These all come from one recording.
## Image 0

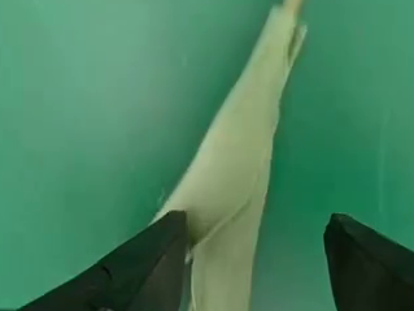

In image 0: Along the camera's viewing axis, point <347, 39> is 11.7 centimeters out.
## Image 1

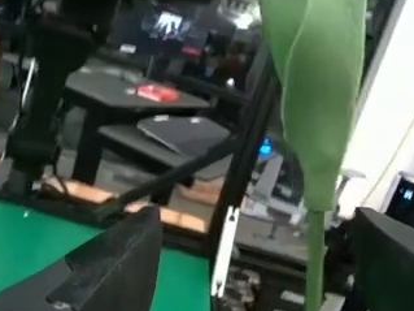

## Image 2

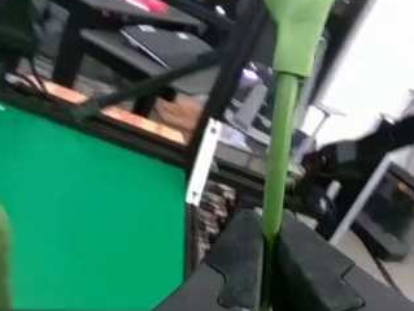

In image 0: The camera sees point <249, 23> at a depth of 11.7 centimeters.
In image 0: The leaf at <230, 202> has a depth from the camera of 11.9 centimeters.
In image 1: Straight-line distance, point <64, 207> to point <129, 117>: 47.0 centimeters.
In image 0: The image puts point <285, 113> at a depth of 12.0 centimeters.
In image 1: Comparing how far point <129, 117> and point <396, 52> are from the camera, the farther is point <396, 52>.
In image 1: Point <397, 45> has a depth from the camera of 283.8 centimeters.
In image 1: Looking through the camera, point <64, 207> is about 75.8 centimeters away.
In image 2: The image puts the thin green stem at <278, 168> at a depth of 9.2 centimeters.
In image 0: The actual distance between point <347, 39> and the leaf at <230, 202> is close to 5.6 centimeters.
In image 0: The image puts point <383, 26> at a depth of 11.7 centimeters.
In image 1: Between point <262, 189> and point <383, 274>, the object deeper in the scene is point <262, 189>.
